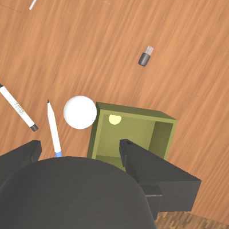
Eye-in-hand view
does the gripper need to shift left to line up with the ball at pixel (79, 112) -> Yes
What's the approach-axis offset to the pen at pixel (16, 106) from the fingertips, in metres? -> Roughly 0.160 m
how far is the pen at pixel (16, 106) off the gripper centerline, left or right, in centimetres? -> 13.0 cm to the left
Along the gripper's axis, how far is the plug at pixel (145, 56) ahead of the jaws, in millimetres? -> Roughly 195 mm
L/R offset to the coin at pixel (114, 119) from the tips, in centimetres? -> 5.5 cm to the right
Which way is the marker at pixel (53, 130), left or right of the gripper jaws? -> Left
